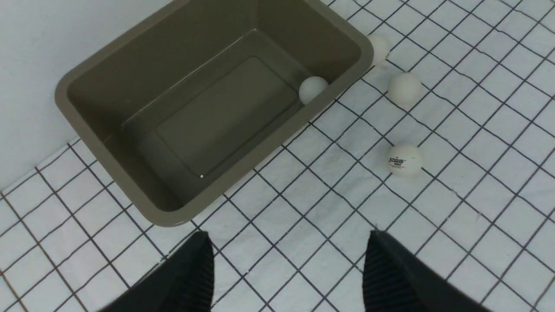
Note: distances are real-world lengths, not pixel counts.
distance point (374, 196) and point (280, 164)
~11.9 cm
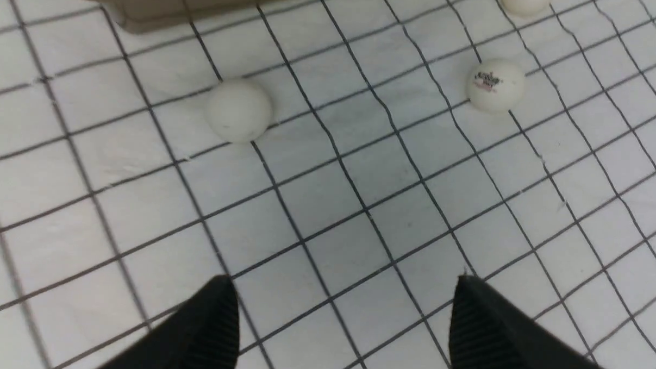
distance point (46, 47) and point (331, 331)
~26.4 cm
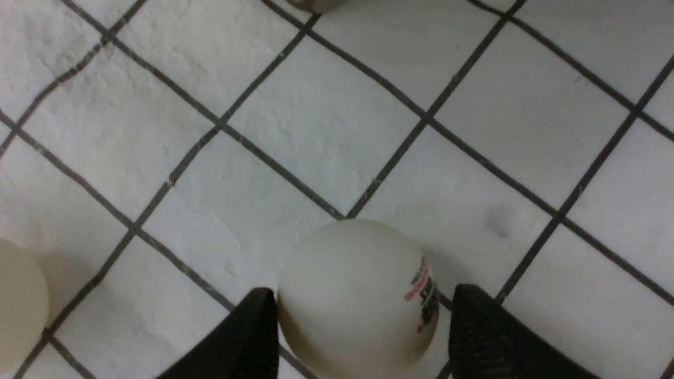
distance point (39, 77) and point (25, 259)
~5.9 cm
